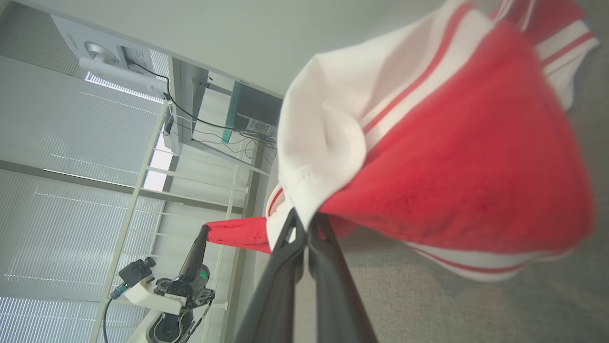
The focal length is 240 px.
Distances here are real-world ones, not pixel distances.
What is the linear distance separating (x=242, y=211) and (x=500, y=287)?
6.237 feet

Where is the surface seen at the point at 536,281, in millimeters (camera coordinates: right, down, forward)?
(113, 54, 108)

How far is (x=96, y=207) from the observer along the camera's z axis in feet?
5.04

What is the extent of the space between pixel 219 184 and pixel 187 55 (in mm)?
1304

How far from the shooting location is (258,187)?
1.88 m

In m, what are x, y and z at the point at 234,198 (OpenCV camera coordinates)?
(-0.559, 0.231, 1.907)

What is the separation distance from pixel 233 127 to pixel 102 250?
4.144 ft

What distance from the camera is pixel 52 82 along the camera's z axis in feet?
4.91

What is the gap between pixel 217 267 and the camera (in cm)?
170.1

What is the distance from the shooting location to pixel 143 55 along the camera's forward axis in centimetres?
84.3

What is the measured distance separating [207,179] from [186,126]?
807 mm

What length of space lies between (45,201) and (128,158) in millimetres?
532

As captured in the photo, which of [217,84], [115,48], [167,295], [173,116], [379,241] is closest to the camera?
[379,241]

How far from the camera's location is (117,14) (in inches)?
23.68

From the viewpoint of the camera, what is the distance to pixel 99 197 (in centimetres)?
154.9

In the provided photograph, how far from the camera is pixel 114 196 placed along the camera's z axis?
1.59 metres

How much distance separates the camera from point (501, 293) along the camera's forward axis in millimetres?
121

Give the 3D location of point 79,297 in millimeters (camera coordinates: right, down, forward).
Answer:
(-1430, 816, 1422)

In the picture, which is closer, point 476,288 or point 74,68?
point 476,288

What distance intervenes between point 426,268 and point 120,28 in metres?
0.90

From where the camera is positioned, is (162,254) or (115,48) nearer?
(115,48)

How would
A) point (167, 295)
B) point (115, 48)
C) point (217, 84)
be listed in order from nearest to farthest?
1. point (167, 295)
2. point (115, 48)
3. point (217, 84)

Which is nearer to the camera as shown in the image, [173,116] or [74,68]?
[173,116]
